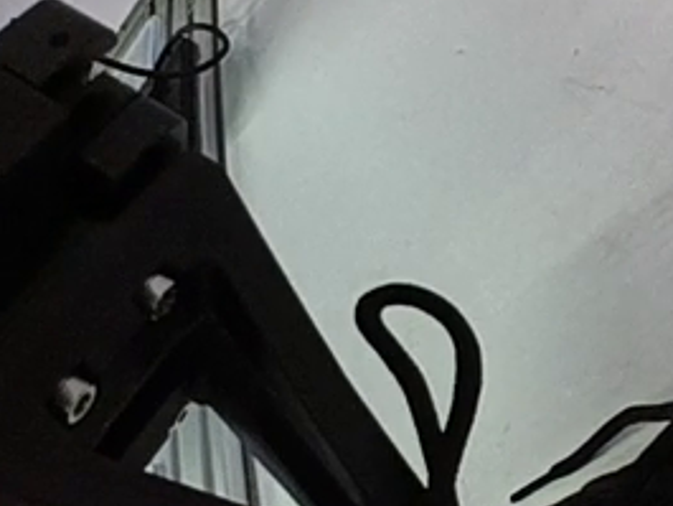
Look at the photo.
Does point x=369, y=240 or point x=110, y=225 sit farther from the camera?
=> Point x=369, y=240 is farther.
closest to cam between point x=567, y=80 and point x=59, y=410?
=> Going with point x=59, y=410.
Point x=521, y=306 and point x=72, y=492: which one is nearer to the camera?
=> Point x=72, y=492 is the nearer one.
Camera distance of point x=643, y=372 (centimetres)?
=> I'd say 23.0 cm.
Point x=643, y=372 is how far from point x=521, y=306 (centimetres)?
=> Straight line: 5.6 cm.
